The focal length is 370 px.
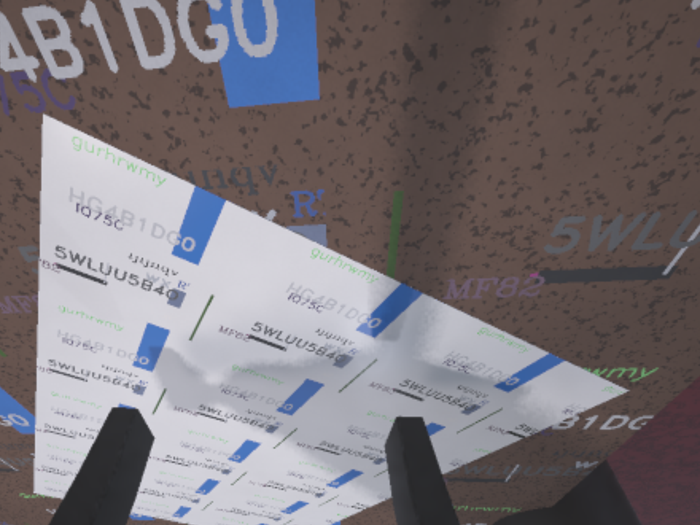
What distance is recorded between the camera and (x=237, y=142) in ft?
0.28

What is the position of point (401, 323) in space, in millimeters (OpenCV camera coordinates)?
(17, 22, 127)

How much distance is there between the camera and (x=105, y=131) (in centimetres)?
8.2

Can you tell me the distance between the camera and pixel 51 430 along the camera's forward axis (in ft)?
0.55

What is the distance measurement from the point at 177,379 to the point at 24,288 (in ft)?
0.21

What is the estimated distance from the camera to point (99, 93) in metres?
0.08

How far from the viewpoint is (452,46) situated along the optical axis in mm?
80

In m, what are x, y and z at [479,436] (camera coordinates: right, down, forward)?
(0.060, 0.084, 0.178)

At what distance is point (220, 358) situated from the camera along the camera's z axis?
5.30 inches

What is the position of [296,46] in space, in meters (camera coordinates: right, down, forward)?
(-0.011, -0.041, 0.077)

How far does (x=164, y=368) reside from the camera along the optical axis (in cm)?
13.7

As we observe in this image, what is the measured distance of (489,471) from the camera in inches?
8.04

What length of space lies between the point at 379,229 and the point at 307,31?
0.157 ft

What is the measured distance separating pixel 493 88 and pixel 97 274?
11.6 cm

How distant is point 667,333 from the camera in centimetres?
13.6
